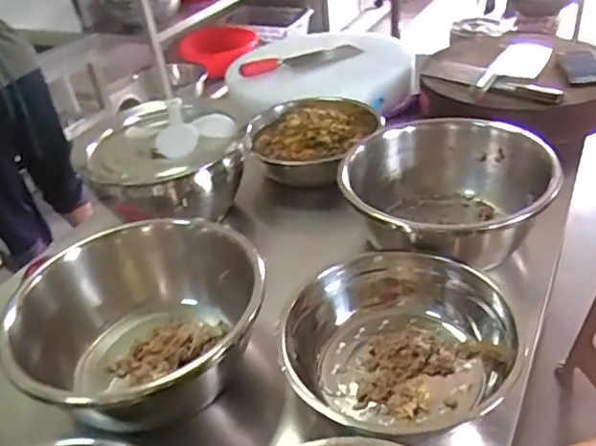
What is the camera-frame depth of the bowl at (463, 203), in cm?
84.0
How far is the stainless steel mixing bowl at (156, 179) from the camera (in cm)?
94.9
